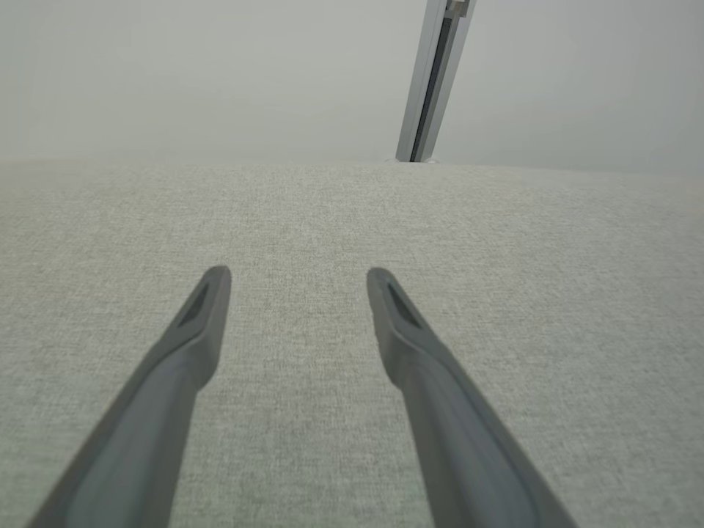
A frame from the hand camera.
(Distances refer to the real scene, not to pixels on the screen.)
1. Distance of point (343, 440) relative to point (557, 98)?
70.4 cm
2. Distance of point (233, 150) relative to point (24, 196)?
38.9 cm
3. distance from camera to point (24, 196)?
24.5 cm
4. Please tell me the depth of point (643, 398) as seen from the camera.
16.8 cm
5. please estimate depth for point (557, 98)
63.6 cm
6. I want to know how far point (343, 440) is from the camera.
13.8 cm
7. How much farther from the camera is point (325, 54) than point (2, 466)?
41.8 cm
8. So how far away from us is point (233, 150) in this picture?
60.3 cm
